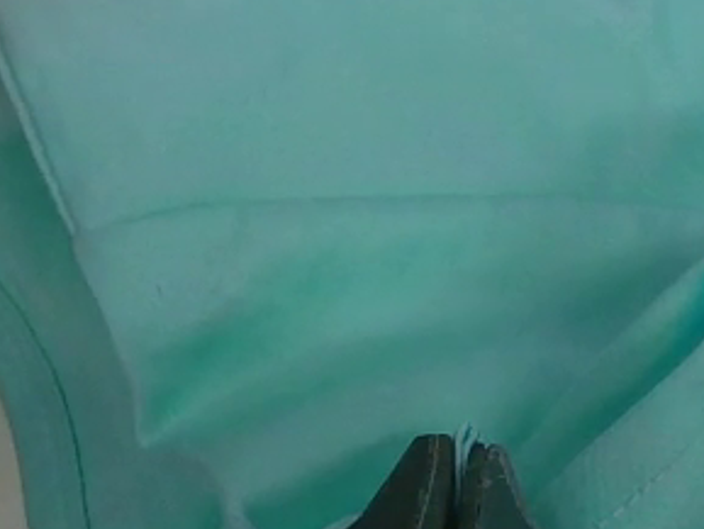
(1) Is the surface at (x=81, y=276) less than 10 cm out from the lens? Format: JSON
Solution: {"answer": false}
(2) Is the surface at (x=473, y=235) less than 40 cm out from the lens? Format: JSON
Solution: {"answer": true}
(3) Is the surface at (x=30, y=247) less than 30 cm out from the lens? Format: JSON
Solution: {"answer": true}
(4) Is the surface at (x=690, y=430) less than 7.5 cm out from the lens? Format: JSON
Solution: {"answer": false}
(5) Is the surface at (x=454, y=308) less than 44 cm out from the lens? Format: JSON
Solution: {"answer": true}
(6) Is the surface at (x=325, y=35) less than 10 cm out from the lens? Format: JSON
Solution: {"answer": false}
